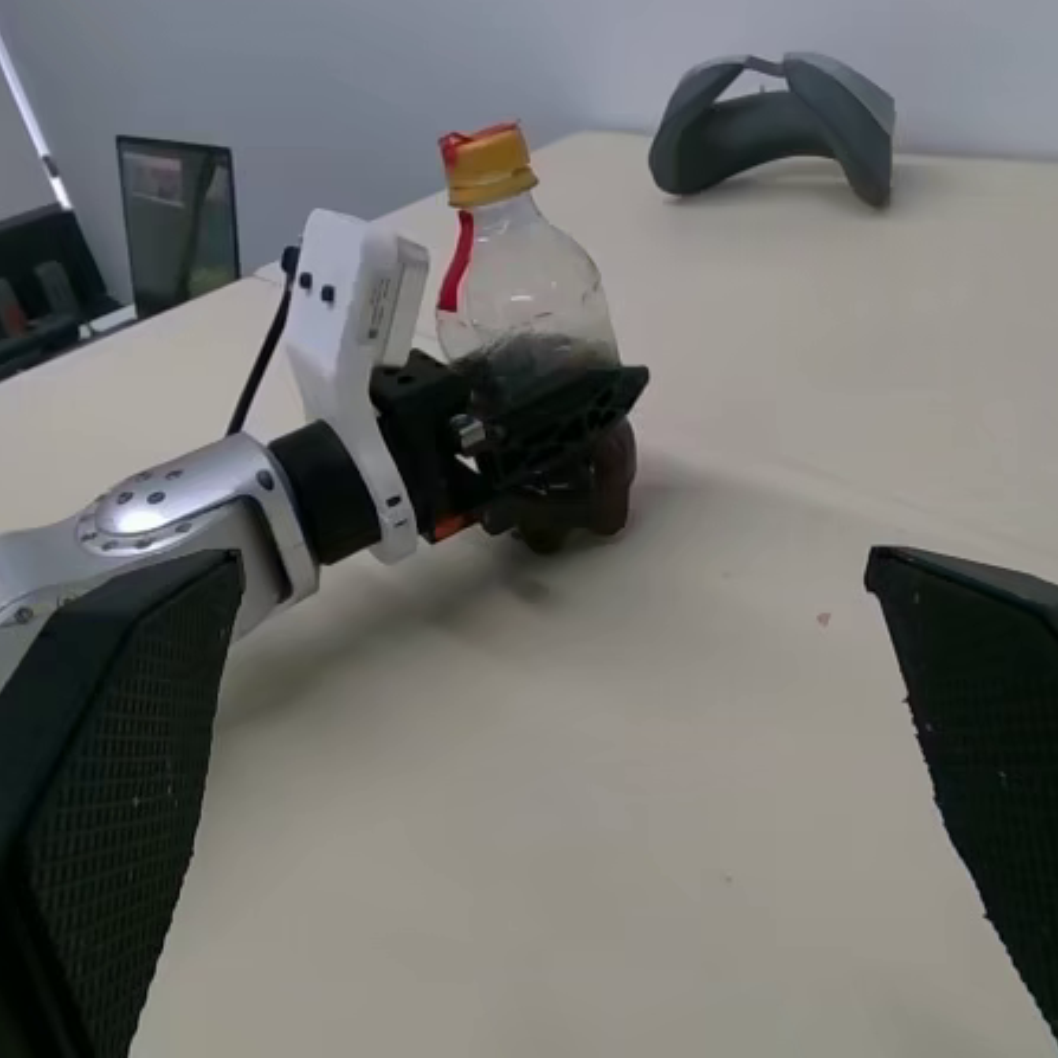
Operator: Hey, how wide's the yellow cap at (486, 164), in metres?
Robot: The yellow cap at (486, 164): about 0.027 metres.
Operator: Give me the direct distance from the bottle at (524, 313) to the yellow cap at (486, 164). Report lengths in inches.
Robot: roughly 2.0 inches
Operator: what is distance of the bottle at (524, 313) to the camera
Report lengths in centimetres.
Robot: Roughly 31.6 centimetres from the viewpoint.
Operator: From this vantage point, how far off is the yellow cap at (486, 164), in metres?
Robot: Its depth is about 0.301 metres.
